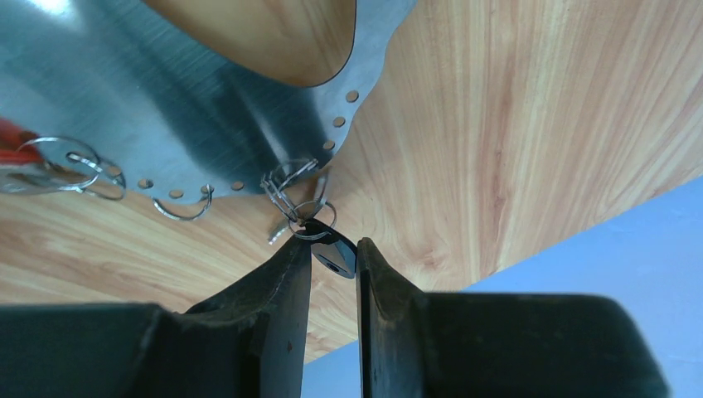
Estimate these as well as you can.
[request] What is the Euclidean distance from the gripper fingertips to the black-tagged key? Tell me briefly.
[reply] Around 8 mm to the black-tagged key.
